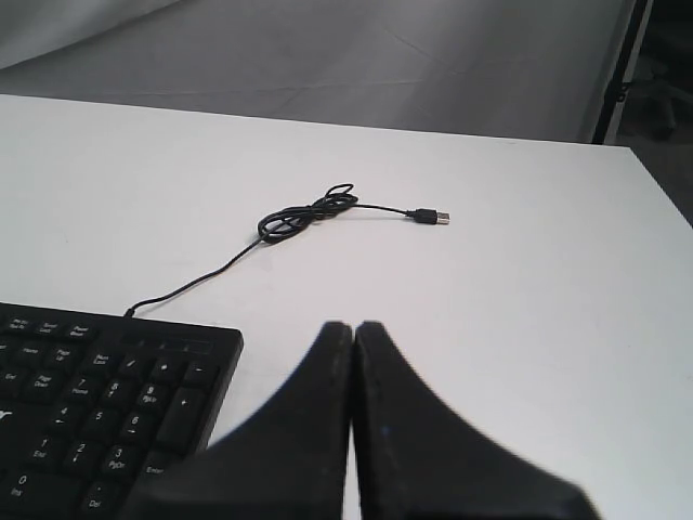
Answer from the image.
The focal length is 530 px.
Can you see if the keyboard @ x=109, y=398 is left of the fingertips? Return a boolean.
true
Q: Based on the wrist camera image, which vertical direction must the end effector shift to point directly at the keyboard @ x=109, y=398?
In this camera frame, the fingers aim at the keyboard @ x=109, y=398 once they move down.
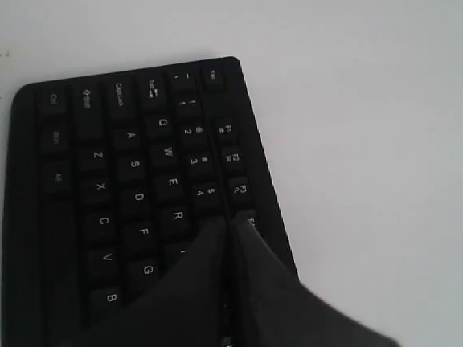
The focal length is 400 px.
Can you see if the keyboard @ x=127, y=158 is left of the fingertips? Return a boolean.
true
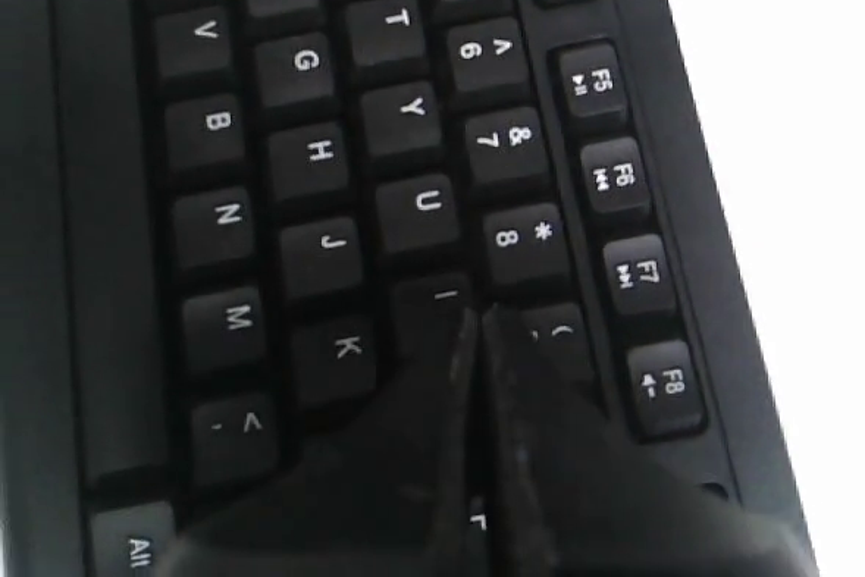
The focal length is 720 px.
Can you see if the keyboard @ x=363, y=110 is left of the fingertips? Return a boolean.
true
